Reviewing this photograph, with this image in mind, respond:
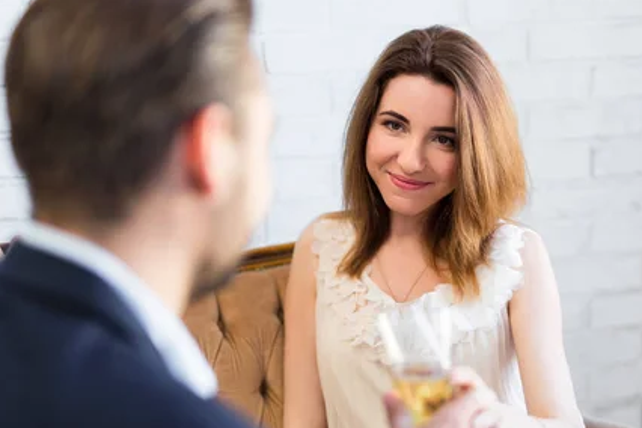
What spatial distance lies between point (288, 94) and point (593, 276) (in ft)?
3.03

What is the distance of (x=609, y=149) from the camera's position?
2821mm

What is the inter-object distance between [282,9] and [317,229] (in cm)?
54

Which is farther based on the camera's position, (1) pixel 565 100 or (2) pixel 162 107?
(1) pixel 565 100

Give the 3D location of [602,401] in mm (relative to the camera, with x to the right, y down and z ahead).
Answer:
(716, 478, 2972)

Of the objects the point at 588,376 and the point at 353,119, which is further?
the point at 588,376

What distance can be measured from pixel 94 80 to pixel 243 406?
133 centimetres

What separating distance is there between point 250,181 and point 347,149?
1123 millimetres

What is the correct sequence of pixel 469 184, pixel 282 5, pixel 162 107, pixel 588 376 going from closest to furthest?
pixel 162 107 → pixel 469 184 → pixel 282 5 → pixel 588 376

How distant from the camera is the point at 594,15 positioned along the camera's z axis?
9.02 ft

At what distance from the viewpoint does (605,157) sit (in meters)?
2.82

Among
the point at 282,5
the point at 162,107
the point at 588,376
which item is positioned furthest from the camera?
the point at 588,376

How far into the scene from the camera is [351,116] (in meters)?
2.05

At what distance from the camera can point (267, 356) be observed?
7.09 ft

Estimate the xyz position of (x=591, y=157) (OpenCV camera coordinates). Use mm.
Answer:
(646, -135, 2802)

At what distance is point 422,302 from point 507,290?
0.14m

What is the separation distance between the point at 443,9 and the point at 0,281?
184 cm

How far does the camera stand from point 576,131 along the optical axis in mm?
2772

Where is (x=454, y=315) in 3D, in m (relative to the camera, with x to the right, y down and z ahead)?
(0.22, 0.17, 1.97)

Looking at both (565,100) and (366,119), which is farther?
(565,100)

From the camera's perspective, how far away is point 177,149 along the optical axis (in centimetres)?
90

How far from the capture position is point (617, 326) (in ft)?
9.60

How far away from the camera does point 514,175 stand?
2.00 metres
